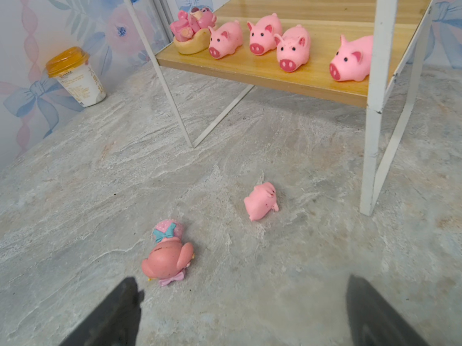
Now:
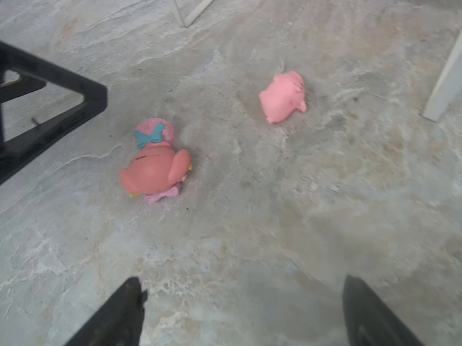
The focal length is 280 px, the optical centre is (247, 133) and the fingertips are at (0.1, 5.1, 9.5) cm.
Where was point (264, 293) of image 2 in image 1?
out of view
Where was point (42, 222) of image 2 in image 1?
[78, 306]
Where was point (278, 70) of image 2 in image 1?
[259, 179]
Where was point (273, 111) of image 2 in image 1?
[253, 211]
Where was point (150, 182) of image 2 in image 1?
[163, 268]
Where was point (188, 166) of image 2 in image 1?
[192, 255]
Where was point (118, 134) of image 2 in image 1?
[140, 232]
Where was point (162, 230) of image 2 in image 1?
[170, 308]
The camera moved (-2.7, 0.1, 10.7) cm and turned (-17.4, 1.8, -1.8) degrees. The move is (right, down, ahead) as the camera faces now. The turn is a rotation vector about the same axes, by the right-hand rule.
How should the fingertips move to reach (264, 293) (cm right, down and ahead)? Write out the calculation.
In image 1: out of view, so can't triangulate
Estimated depth ≈ 19.4 cm
Right of the camera ≈ 1.2 cm
Down from the camera ≈ 10.4 cm
From the fingertips = (right, down, depth) - fingertips = (1.2, 10.4, 19.4) - (0.1, 5.1, 9.5) = (1.1, 5.3, 9.9) cm
Between the fingers? no
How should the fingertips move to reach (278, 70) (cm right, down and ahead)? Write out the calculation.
In image 1: (259, 179)
Lens distortion: small
Without the rotation = (259, 179) rotated by (17.4, -1.8, 1.8) degrees = (250, 94)
Disparity in x = 250 - 278 = -28 px
Pixels from centre = 250 - 247 = 3 px
Depth = (focal length × move right - pixels from centre × move ahead) / disparity = (280 × (-2.7) - 3 × 10.7) / (-28) = (-756 - 32.1) / (-28) = -788.1 / (-28) = 28.1 cm
Right of the camera ≈ 3.1 cm
Down from the camera ≈ -6.0 cm
From the fingertips = (right, down, depth) - fingertips = (3.1, -6.0, 28.1) - (0.1, 5.1, 9.5) = (3.0, -11.1, 18.6) cm
Between the fingers? no
